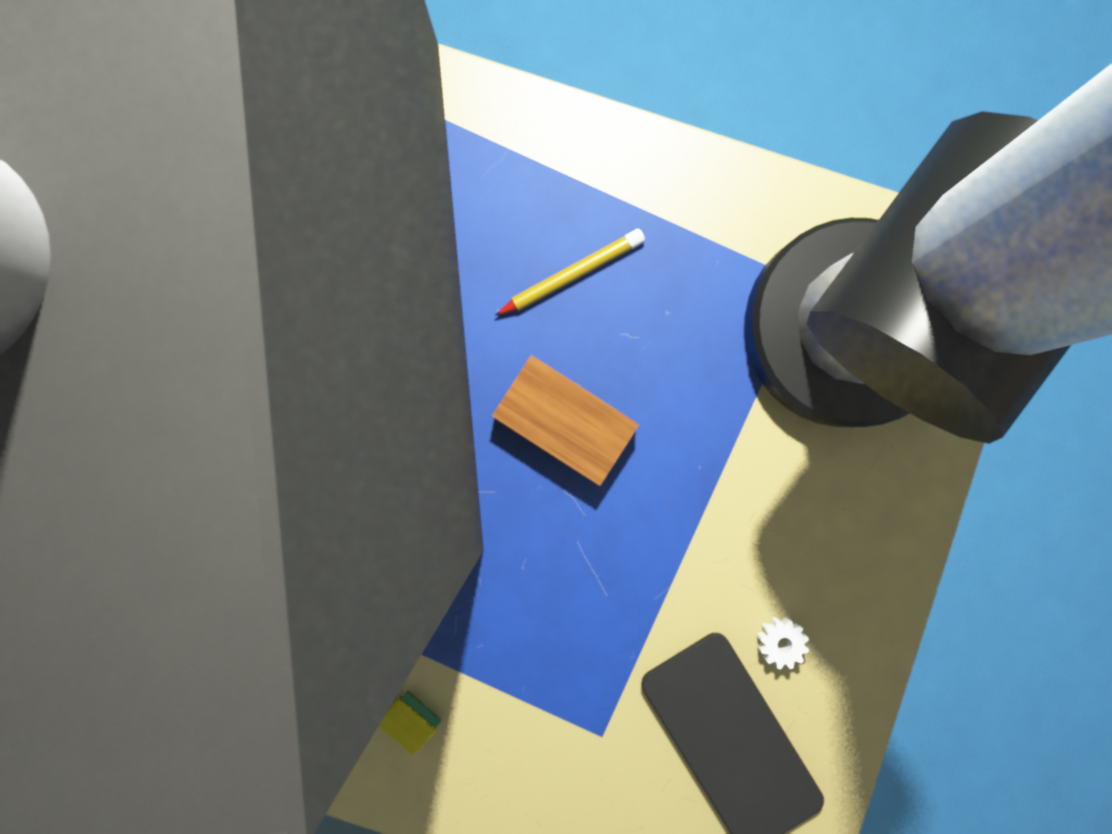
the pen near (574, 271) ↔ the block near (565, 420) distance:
0.10 metres
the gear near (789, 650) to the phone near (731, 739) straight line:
0.07 metres
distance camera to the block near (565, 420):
0.62 metres
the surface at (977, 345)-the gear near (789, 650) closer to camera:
The surface at (977, 345)
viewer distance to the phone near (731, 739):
0.64 metres
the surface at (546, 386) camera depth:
0.62 metres
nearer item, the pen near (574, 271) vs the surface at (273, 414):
The surface at (273, 414)
